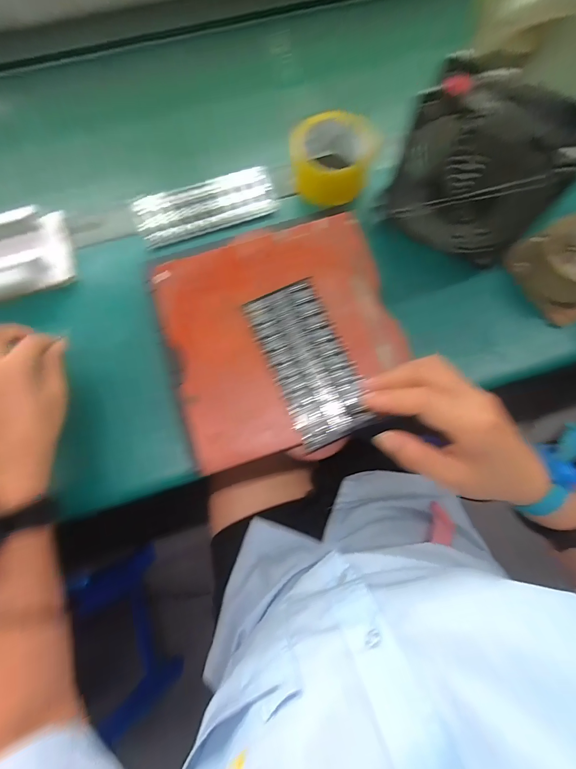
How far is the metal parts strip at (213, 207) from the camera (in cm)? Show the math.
Endpoints: (135, 225), (274, 188)
Real size ≈ 18.2 cm
Size in pixels = sqrt((274 - 135)^2 + (225 - 188)^2) = 144 px
Focal length ≈ 330 px
Distance = focal length * real size / size in pixels = 330 * 18.2 / 144 = 41.7 cm
